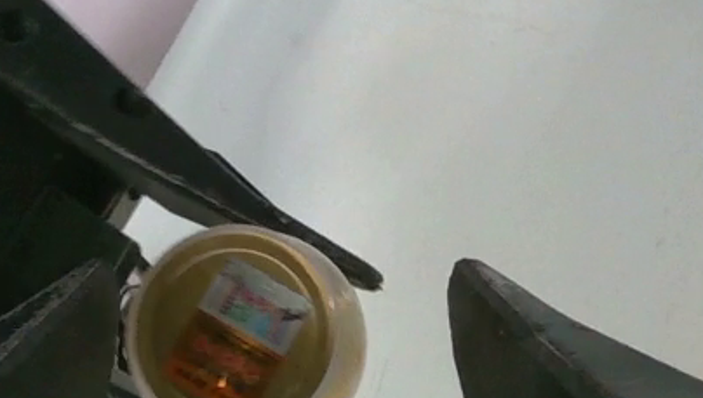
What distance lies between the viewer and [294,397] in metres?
0.17

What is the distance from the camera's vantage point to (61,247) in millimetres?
207

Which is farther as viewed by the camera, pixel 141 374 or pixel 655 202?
pixel 655 202

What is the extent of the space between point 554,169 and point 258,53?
1.025 ft

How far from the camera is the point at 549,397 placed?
0.09 metres

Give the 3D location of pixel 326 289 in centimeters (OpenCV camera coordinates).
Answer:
(-0.6, 2.2, 18.0)

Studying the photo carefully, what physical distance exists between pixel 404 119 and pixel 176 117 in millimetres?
266

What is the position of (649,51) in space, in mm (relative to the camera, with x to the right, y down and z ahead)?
(175, -87, 455)

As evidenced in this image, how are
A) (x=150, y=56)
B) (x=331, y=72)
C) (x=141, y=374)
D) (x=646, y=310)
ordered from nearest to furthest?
(x=141, y=374) → (x=646, y=310) → (x=331, y=72) → (x=150, y=56)

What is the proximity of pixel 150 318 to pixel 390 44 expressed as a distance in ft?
1.44

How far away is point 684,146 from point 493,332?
0.35 metres

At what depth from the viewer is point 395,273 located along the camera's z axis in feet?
1.68

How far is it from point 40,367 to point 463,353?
7.3 centimetres

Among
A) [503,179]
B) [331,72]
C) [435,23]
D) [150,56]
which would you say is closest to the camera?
[503,179]

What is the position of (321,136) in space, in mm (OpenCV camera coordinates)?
(-25, -49, 593)

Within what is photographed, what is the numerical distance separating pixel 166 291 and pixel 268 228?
32 millimetres

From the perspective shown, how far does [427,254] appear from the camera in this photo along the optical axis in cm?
50.1

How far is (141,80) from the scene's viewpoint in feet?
2.63

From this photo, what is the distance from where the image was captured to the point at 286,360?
17.7 cm

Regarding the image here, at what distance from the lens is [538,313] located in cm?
11.5

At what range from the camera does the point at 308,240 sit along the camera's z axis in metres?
0.19

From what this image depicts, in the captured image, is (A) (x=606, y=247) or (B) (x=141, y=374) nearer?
(B) (x=141, y=374)
